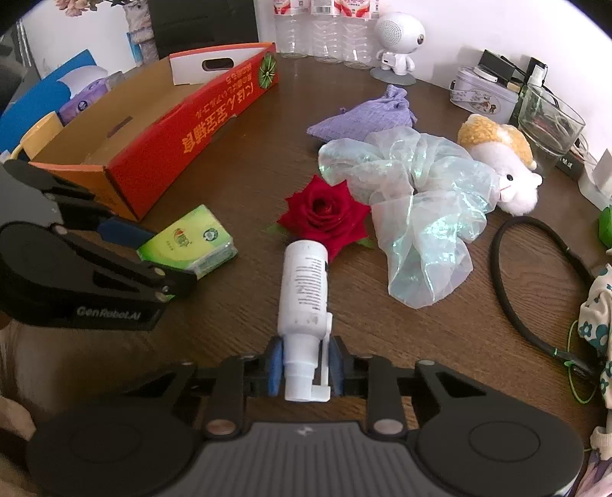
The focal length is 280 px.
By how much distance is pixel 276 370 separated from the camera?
0.107m

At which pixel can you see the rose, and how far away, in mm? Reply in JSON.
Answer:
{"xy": [325, 213], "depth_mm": 186}

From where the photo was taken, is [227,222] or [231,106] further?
[231,106]

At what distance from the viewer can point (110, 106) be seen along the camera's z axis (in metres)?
0.305

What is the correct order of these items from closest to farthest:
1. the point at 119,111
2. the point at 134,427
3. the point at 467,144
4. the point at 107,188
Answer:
the point at 134,427, the point at 107,188, the point at 467,144, the point at 119,111

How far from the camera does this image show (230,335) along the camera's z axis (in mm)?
176

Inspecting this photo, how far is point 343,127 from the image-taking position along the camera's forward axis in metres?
0.247

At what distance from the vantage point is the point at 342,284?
0.192m

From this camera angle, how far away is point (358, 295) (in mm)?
188

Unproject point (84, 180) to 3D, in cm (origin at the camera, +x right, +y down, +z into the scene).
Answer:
(-19.5, -8.4, 18.4)

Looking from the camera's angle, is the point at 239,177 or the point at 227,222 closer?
the point at 227,222

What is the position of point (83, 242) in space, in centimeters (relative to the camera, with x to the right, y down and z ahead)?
(-10.3, -1.6, 10.1)

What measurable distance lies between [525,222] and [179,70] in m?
0.578

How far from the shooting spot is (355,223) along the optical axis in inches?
7.44

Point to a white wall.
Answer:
[477,27]

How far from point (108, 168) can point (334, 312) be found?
20.2cm

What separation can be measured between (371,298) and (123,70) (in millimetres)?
1009

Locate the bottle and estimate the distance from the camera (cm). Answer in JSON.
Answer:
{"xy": [303, 306], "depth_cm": 14.2}

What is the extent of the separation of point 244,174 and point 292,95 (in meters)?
0.187

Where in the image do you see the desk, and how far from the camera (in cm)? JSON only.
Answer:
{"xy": [229, 161], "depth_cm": 26.7}

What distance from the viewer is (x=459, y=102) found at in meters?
0.334
